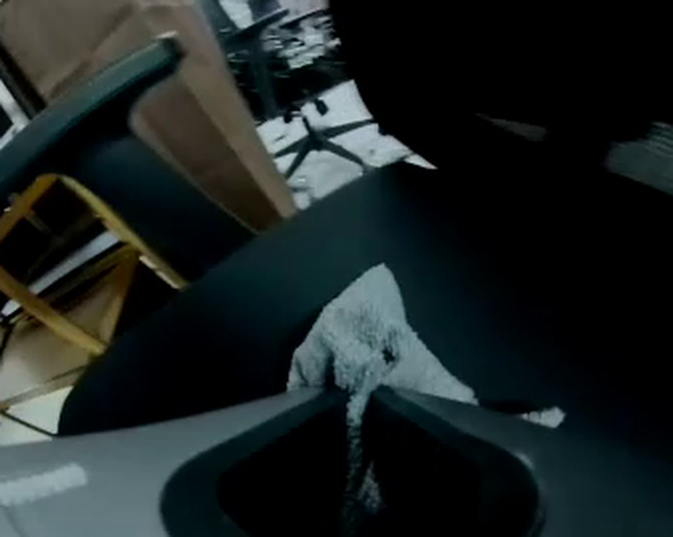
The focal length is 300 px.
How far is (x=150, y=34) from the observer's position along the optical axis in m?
0.360

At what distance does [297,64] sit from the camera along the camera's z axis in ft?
2.864

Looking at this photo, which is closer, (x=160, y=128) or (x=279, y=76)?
(x=160, y=128)

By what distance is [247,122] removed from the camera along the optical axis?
666mm

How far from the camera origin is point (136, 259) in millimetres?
548

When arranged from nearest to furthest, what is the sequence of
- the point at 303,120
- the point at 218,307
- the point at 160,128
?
1. the point at 218,307
2. the point at 160,128
3. the point at 303,120

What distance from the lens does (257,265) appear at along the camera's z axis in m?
0.232

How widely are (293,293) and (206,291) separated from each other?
2.98 inches

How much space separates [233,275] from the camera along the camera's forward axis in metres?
0.233

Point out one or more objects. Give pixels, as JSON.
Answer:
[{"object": "cloth", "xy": [365, 327]}]

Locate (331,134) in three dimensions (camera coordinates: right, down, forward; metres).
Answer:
(-0.030, -0.633, 1.340)

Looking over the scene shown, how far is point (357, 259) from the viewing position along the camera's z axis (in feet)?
0.697

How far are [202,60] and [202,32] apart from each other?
0.304ft

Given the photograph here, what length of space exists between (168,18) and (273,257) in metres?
0.501

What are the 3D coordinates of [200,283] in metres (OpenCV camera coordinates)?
(-0.110, 0.013, 0.237)

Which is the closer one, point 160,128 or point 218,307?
point 218,307

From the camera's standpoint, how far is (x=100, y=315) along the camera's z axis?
0.486m

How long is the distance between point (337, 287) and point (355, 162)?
112.9 cm
